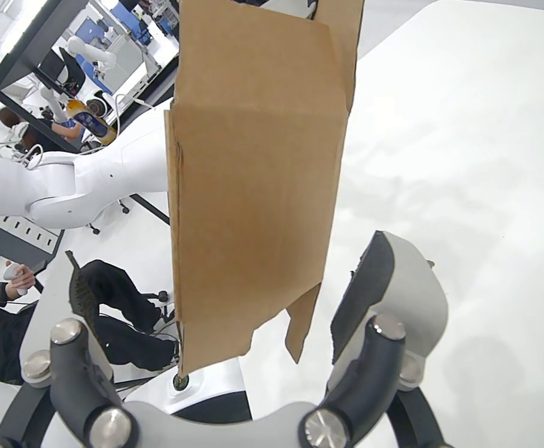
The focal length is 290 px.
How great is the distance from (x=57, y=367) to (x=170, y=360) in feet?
3.44

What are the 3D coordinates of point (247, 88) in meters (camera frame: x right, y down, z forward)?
(-0.010, -0.048, 0.105)

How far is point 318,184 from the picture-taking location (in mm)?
134

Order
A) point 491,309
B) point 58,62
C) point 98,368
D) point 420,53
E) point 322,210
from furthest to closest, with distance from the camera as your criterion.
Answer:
point 58,62 > point 420,53 > point 491,309 > point 322,210 > point 98,368

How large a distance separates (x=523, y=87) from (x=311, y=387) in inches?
16.76

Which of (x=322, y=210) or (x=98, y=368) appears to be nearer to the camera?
(x=98, y=368)

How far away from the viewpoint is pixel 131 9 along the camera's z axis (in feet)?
11.04

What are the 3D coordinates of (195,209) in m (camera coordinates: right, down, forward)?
(-0.031, -0.003, 0.109)

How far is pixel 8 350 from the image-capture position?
0.82 metres

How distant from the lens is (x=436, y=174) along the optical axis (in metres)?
0.37

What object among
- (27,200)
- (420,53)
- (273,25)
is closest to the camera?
(273,25)

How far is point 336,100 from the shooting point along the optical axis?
127 mm

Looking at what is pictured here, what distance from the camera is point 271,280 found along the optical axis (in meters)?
0.15

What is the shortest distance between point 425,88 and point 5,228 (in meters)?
2.64

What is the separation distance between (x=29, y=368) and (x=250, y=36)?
0.13 m

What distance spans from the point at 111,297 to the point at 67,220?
67.9 cm

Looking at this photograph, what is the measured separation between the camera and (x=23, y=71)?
0.72 m

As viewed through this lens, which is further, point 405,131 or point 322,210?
point 405,131

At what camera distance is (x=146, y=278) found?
158.2 cm

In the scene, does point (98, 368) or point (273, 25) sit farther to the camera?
point (273, 25)

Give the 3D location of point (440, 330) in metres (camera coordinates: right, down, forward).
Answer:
(0.045, 0.030, 0.085)

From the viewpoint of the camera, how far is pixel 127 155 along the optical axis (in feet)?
1.30

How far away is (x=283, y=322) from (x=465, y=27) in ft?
1.76
